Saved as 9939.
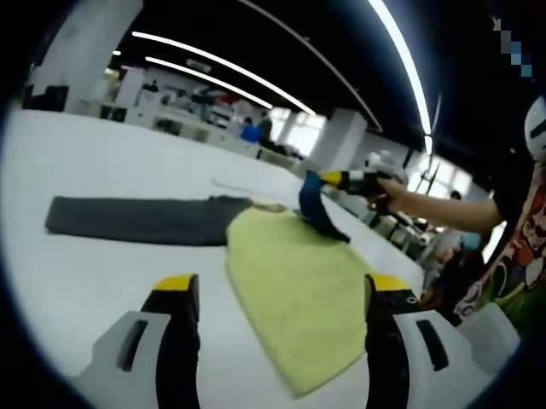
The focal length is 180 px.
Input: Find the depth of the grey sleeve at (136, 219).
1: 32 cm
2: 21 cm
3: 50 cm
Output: 2
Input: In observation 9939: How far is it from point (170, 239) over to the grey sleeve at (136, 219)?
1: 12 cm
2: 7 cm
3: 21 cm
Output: 2
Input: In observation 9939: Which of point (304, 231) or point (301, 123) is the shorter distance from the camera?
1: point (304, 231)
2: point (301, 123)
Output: 1
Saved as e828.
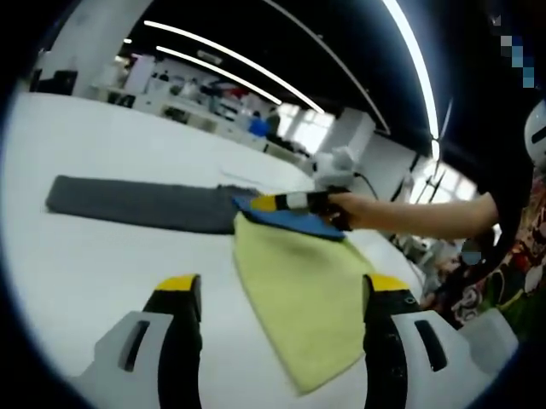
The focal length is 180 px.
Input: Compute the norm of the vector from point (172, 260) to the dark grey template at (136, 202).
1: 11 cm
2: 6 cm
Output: 1
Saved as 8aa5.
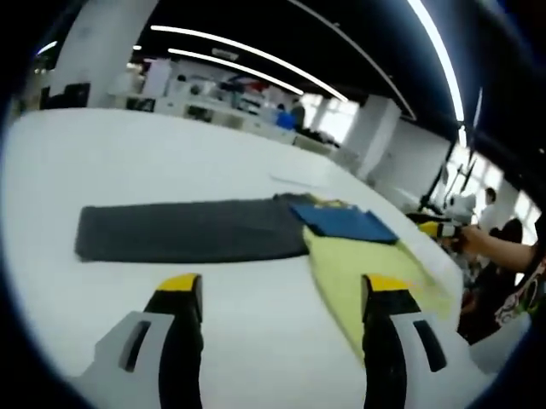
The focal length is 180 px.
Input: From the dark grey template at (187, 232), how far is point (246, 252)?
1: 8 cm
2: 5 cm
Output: 1
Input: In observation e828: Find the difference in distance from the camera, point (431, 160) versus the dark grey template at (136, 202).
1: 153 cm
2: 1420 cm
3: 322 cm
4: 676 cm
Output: 3
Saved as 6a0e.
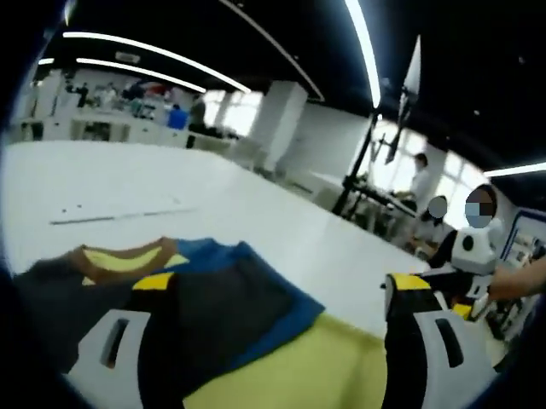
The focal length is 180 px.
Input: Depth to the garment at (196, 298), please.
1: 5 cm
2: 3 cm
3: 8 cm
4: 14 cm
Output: 4
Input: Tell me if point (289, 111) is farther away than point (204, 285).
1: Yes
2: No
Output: 1
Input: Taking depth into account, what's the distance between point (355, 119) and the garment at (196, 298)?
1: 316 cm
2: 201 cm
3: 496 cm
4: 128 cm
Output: 3
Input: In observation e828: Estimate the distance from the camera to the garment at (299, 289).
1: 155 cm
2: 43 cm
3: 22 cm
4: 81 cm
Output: 3
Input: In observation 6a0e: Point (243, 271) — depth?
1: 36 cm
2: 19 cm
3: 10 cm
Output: 2
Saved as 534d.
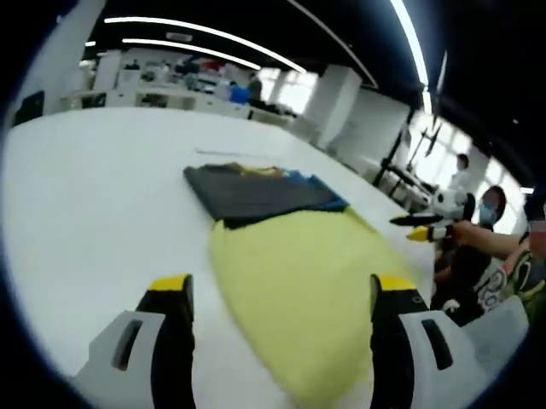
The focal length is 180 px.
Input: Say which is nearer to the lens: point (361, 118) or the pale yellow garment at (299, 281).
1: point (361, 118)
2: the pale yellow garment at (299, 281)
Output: 2
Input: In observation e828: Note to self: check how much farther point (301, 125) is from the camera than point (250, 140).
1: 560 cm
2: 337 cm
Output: 2
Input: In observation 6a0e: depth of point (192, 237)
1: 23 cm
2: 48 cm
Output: 1
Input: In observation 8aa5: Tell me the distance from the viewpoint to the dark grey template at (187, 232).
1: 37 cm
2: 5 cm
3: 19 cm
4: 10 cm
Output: 3
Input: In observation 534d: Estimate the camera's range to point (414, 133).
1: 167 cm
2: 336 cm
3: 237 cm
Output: 2
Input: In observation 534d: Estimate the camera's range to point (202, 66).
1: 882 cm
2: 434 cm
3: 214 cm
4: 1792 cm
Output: 2
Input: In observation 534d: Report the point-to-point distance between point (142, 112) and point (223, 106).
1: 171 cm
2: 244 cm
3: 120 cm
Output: 1
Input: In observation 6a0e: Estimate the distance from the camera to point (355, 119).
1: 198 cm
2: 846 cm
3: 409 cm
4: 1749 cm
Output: 3
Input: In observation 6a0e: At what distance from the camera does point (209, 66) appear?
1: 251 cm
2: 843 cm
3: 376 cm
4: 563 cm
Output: 3
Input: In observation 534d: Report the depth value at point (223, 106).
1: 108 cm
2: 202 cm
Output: 2
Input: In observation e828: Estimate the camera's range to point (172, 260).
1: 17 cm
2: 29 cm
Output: 1
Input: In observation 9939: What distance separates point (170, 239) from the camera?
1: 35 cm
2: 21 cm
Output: 2
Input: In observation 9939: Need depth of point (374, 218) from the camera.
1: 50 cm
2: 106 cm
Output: 2
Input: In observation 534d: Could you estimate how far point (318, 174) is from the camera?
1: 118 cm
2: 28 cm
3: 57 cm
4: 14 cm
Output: 3
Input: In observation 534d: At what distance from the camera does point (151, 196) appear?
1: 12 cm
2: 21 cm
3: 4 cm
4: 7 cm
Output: 2
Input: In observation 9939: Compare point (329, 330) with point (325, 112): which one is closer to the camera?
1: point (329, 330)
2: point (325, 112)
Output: 1
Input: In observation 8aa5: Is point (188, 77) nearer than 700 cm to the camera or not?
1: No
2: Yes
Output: 2
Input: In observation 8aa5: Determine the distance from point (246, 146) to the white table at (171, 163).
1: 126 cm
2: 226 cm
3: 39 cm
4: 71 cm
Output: 3
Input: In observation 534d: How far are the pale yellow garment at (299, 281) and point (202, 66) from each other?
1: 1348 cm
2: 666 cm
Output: 2
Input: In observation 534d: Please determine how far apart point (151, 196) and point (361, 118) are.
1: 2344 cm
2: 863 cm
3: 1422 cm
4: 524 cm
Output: 4
